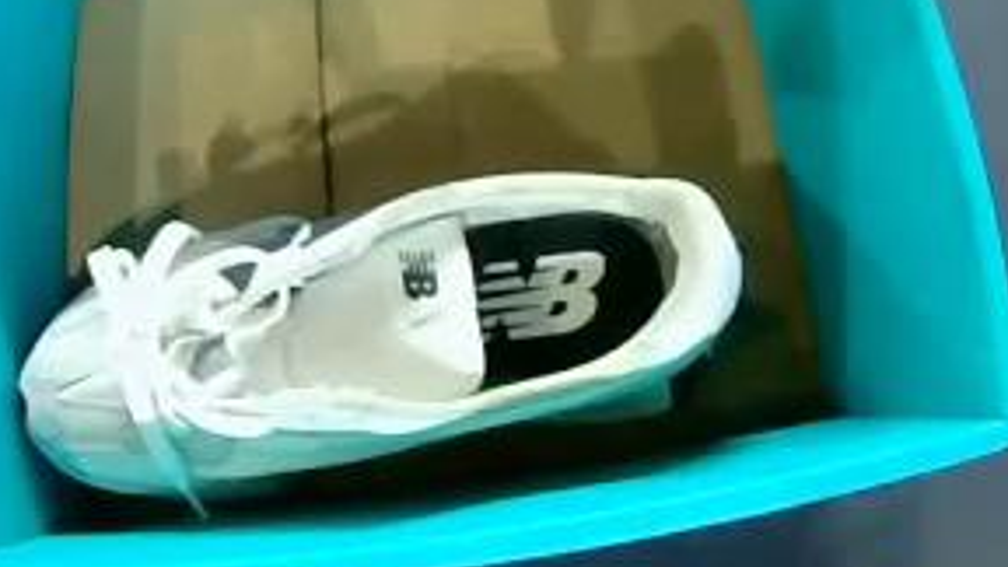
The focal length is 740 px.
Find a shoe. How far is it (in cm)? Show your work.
Pixel: (215, 365)
Endpoints: (354, 218), (408, 450)
Span in the image = √((408 − 354)² + (450 − 218)²) = 238 px
True span ≈ 7.5 cm
Distance = focal length × true span ÷ span in the image = 740 × 7.5 ÷ 238 = 23.3 cm
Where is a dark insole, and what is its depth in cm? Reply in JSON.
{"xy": [565, 281], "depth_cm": 27.3}
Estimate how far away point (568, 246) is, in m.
0.27
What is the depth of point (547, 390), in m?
0.22
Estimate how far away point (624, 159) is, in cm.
32.6
